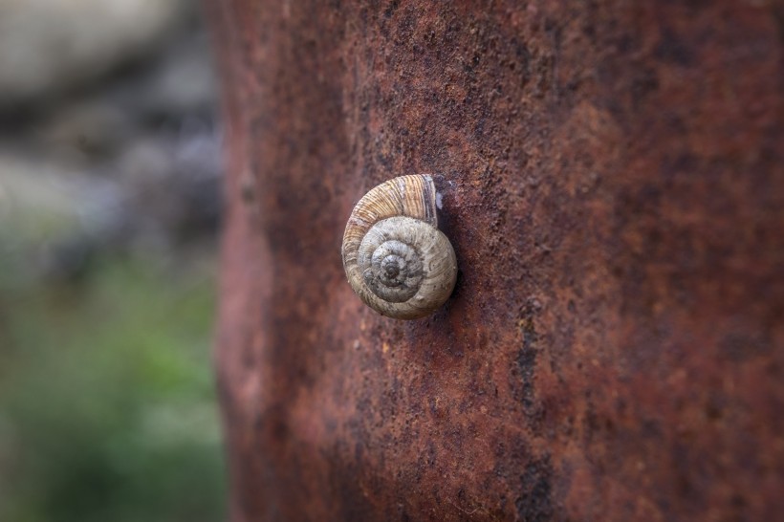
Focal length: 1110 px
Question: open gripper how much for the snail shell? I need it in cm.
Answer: 1.5

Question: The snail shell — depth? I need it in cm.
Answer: 11.8

